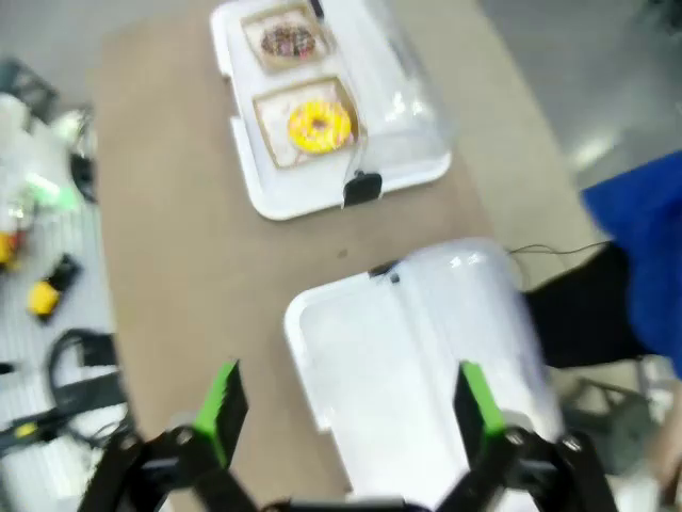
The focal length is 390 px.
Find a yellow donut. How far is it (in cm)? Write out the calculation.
Position in the image: (321, 123)
Endpoints: (288, 126), (351, 126)
Span in pixels = 351 - 288 = 63 px
Real span ~ 9.3 cm
Depth = focal length * real span / span in pixels = 390 * 9.3 / 63 = 57.6 cm
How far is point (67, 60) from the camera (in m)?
1.43
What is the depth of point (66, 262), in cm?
63.2
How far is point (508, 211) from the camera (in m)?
1.51
